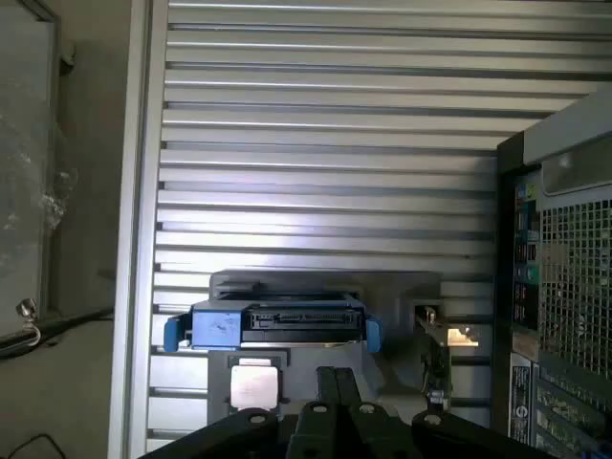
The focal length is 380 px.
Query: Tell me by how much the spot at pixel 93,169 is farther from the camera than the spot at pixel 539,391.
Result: 0.932 m
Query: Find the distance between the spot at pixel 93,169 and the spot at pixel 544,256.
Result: 1.322 m
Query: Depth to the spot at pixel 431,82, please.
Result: 0.363 m
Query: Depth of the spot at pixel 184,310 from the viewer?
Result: 0.360 m
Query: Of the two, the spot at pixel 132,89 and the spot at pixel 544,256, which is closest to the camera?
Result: the spot at pixel 544,256
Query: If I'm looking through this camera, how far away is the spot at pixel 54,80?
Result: 1.176 m
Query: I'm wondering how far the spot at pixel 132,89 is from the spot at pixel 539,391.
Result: 0.461 m
